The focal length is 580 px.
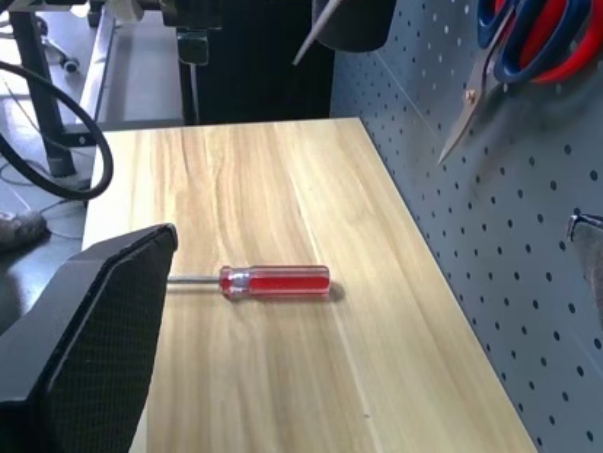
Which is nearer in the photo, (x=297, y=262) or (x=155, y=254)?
(x=155, y=254)

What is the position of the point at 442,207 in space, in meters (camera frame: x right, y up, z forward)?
(0.115, 0.016, 0.467)

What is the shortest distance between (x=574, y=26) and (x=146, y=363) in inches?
9.94

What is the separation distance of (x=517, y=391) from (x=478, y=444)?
4.4cm

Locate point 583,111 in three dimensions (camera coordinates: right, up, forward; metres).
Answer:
(0.141, 0.057, 0.279)

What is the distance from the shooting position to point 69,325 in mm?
70

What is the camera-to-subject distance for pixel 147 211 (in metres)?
0.54

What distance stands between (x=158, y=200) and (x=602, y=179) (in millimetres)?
398

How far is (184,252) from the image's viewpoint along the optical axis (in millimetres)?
499

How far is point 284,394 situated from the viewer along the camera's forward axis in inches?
15.48

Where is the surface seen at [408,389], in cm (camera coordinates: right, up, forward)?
(7.3, -11.1, 39.6)

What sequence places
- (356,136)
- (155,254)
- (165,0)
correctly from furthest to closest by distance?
1. (356,136)
2. (165,0)
3. (155,254)

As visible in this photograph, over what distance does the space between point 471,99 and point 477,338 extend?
176 mm

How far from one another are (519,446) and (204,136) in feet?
1.45

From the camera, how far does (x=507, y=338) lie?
15.03 inches

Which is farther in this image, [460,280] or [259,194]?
[259,194]

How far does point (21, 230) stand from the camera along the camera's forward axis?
1434mm

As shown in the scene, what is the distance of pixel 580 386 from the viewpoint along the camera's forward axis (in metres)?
0.31

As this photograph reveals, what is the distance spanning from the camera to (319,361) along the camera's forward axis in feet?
1.35

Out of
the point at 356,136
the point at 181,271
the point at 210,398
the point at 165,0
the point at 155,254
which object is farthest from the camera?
the point at 356,136

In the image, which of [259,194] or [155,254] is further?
[259,194]

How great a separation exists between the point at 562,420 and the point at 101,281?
0.33 meters

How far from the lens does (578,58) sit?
0.27m
